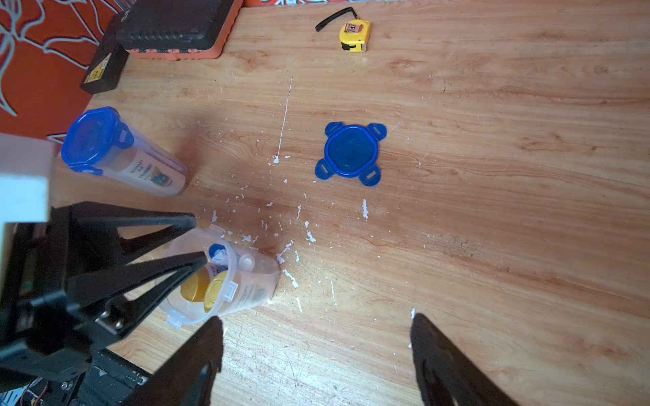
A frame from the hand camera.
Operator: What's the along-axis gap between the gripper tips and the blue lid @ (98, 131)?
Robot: That'd be 242 millimetres.
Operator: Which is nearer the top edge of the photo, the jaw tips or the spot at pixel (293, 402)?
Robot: The jaw tips are nearer the top of the photo than the spot at pixel (293, 402).
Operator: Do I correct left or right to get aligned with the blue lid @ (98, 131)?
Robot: Should be left.
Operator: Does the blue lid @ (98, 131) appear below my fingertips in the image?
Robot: No.
